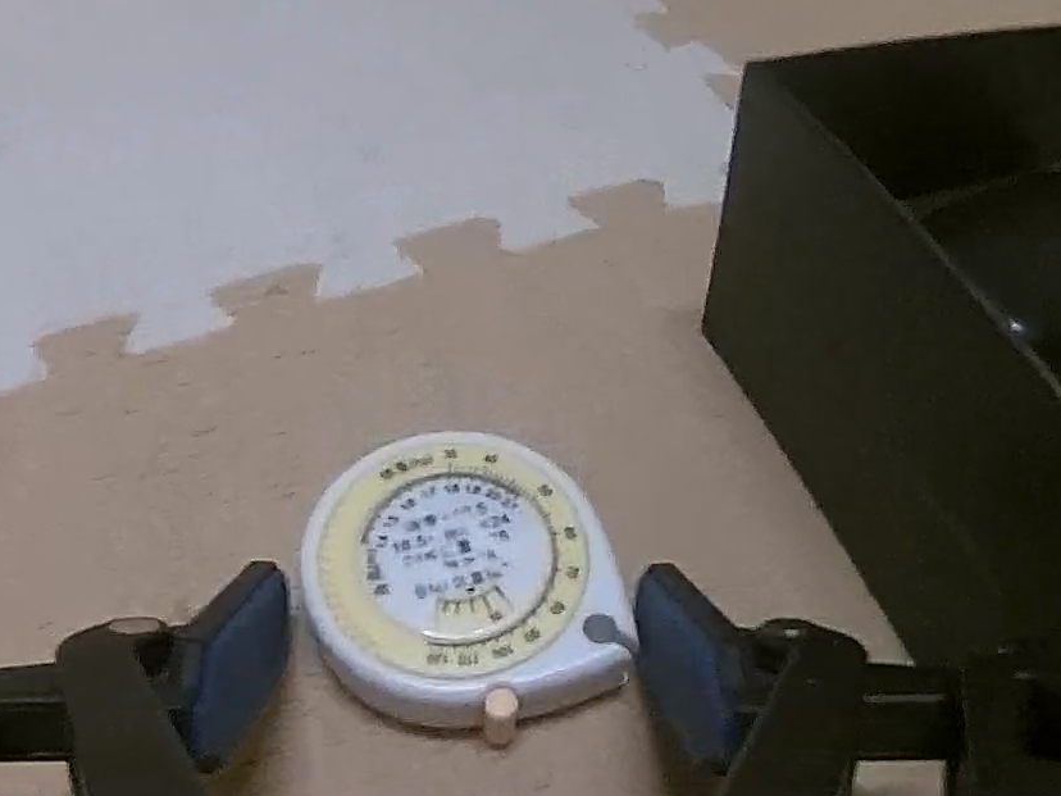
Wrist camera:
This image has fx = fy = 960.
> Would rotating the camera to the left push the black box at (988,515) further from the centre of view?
yes
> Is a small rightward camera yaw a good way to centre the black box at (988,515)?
yes
